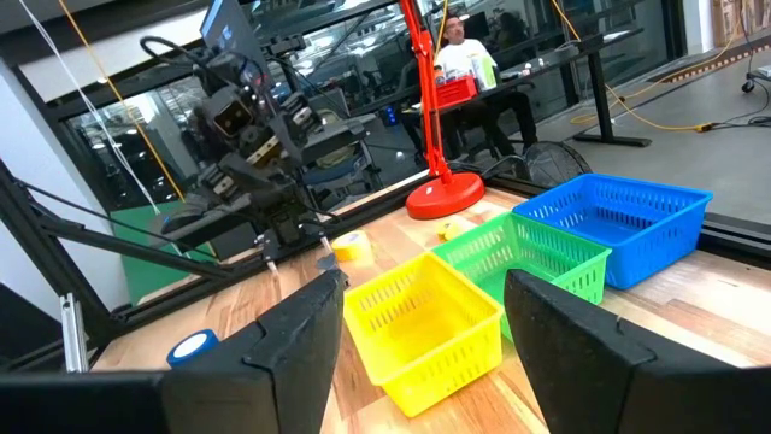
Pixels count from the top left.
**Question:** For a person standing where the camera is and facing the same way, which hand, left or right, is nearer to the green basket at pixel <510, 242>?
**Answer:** right

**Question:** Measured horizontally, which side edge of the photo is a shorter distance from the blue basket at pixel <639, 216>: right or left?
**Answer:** right

